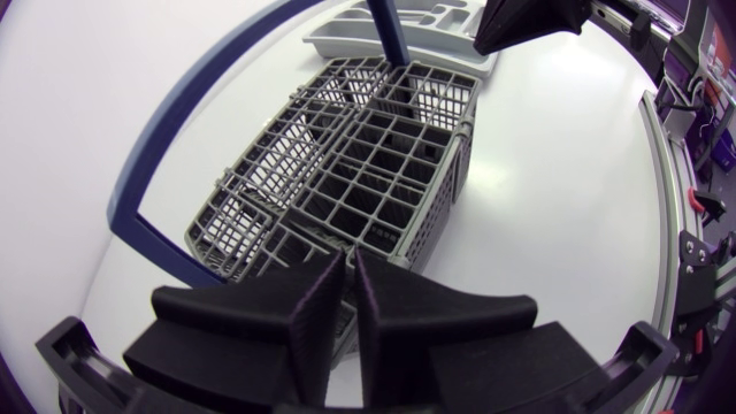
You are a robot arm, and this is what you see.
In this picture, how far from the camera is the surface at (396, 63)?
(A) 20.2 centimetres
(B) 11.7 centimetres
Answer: A
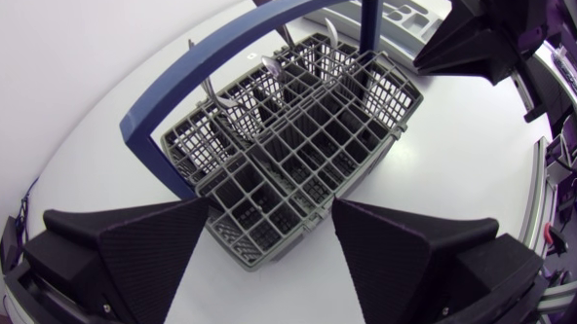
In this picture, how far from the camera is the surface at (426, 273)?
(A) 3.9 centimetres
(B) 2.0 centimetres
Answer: A
